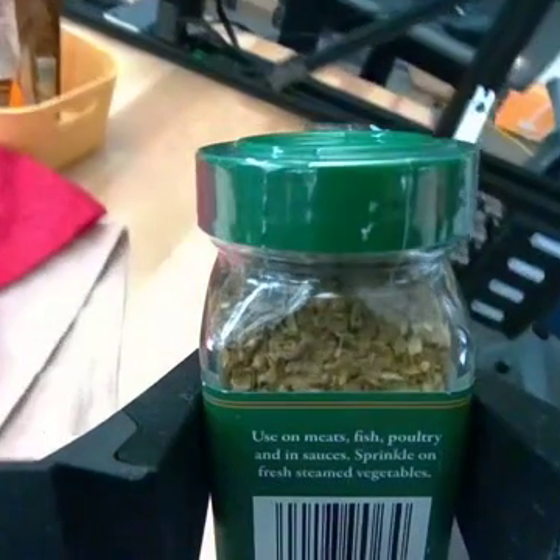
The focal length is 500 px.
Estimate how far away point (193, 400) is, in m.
0.079
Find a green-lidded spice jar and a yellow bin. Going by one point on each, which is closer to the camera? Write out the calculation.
Green-lidded spice jar: pixel (336, 209), depth ~ 6.4 cm
Yellow bin: pixel (56, 129), depth ~ 40.4 cm
Depths: 6.4 < 40.4
Closer to the camera: green-lidded spice jar
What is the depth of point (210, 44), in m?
0.645
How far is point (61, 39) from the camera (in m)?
0.456
